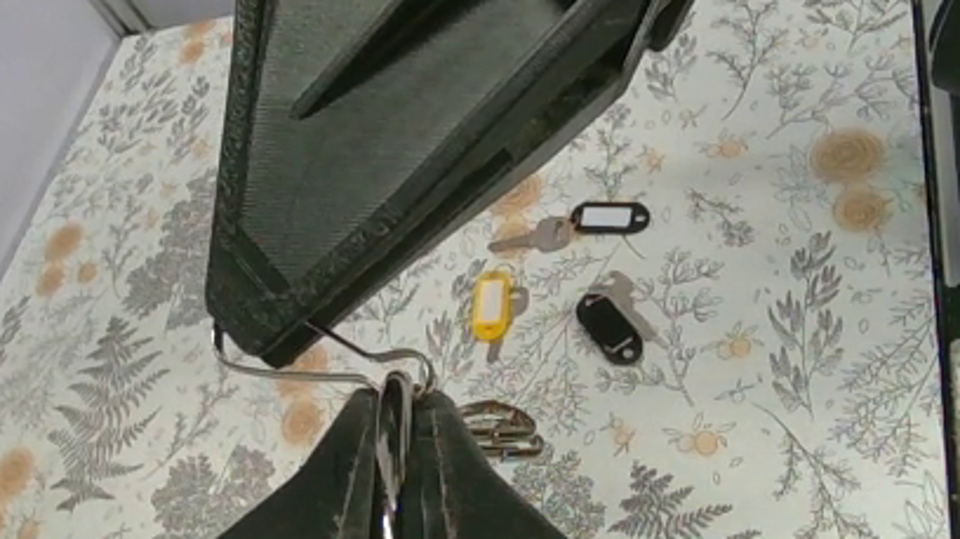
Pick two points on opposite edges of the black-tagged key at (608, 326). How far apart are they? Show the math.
Actual size ≈ 5.0 cm
Edge pixels: (585, 296), (637, 363)
Size in the image = √((637 - 585)² + (363 - 296)²) = 85 px
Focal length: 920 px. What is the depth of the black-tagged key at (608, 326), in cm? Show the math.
Depth = focal length × actual size / size in the image = 920 × 5.0 / 85 = 54.1 cm
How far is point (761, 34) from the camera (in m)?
0.599
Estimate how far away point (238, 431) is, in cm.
59.3
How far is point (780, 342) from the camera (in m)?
0.481
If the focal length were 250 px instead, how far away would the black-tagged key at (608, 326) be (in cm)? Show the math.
Depth = focal length × actual size / size in the image = 250 × 5.0 / 85 = 14.7 cm
